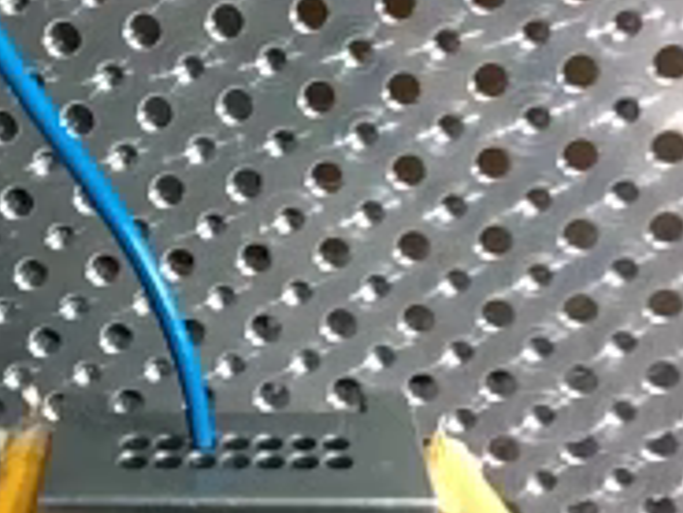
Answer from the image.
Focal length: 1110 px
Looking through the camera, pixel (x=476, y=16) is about 10 inches away.
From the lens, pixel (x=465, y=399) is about 12 inches away.
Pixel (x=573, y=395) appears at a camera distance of 12 inches.
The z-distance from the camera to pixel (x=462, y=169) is 11 inches.
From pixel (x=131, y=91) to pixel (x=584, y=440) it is 6 inches.
